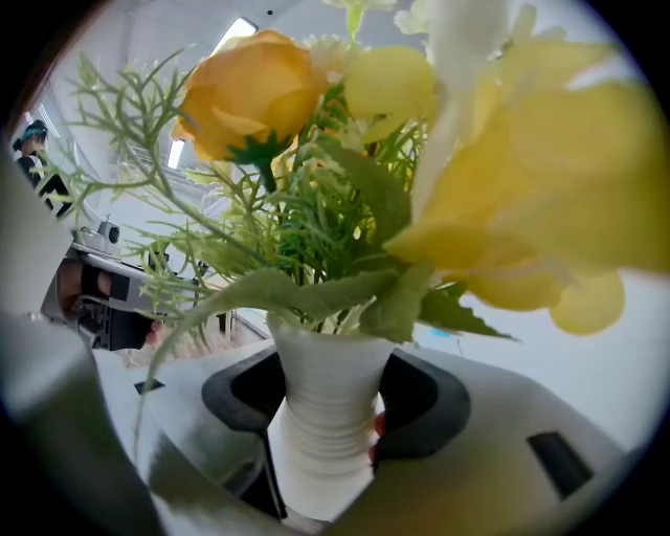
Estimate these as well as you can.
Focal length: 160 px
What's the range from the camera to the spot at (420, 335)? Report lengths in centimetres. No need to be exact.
82 centimetres

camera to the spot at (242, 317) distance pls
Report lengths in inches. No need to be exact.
90 inches

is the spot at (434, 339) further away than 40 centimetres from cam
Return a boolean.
True

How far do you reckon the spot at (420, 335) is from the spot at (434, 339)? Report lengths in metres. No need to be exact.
0.09 metres

